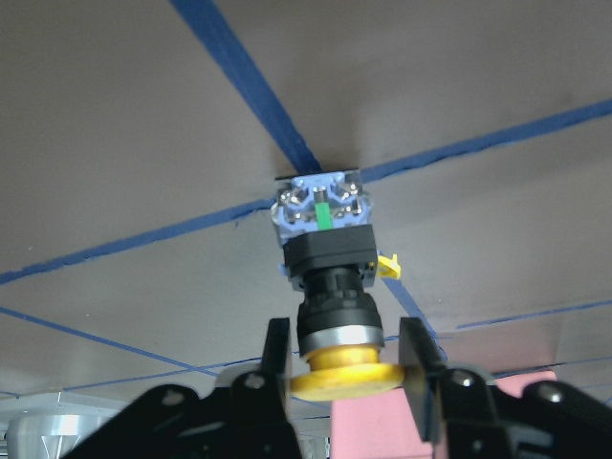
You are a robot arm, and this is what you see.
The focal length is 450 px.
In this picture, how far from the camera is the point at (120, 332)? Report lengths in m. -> 0.345
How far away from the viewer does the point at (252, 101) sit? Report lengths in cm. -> 14.4
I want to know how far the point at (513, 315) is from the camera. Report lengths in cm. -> 35.3
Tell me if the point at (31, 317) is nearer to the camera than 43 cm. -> yes
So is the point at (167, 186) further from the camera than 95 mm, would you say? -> yes
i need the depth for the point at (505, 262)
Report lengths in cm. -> 26.3
